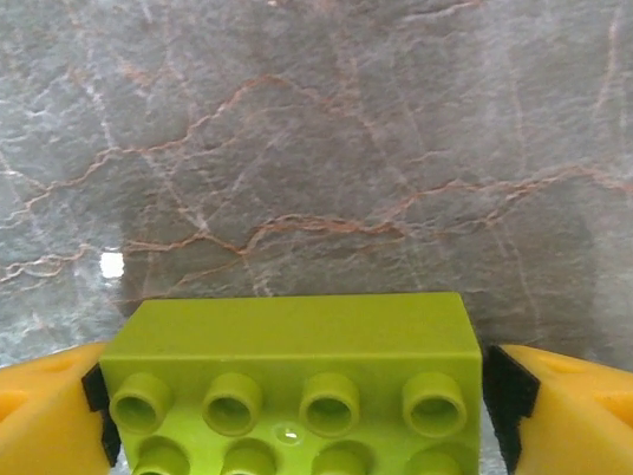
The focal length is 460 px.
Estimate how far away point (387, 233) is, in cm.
8.5
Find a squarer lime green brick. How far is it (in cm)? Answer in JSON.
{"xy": [299, 385], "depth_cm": 7.5}
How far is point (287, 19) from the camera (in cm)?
7.6
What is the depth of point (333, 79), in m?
0.078
